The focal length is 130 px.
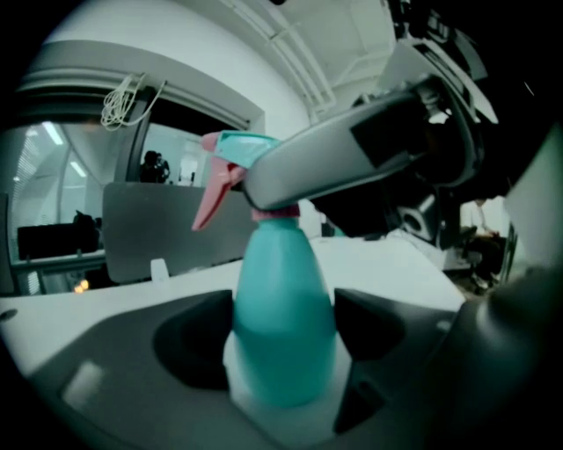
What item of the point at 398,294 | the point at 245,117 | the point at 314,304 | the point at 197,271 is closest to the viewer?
the point at 314,304

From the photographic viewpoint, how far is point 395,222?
0.379ft

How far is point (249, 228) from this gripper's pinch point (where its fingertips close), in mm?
402

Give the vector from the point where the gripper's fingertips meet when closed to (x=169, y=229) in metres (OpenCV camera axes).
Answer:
(-0.301, -0.043, 0.171)

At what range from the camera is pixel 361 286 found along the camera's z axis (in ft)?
0.718

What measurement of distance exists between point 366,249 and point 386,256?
12.4 cm

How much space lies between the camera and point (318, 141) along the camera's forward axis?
0.181ft

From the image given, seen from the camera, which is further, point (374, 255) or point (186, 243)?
point (374, 255)

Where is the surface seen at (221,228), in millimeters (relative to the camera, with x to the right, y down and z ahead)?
(-196, 7, 399)

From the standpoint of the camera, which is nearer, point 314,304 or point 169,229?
point 314,304

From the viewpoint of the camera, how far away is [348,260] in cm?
38.0

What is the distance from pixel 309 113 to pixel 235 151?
240.2cm

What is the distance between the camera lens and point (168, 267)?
276 millimetres

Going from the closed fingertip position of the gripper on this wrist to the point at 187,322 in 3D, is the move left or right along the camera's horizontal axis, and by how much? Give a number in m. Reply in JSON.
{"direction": "left", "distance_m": 0.040}

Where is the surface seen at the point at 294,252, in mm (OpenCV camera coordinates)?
(5, 12, 60)

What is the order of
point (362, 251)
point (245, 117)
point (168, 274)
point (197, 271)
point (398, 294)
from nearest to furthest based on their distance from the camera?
point (398, 294) → point (168, 274) → point (197, 271) → point (362, 251) → point (245, 117)

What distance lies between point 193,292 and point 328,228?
0.918m

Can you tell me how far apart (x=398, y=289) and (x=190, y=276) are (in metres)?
0.472

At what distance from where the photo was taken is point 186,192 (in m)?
0.315

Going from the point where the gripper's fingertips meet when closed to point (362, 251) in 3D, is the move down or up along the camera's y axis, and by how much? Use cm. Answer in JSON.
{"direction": "down", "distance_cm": 4.5}

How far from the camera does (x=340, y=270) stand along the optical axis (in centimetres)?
31.2

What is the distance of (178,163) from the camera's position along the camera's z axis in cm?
83.7

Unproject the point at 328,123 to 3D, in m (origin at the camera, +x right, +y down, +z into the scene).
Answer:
(0.022, -0.049, 0.052)

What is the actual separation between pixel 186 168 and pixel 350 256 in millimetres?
1307

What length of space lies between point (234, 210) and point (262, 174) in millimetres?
401

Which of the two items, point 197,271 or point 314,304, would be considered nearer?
point 314,304

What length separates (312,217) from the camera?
1.481 metres
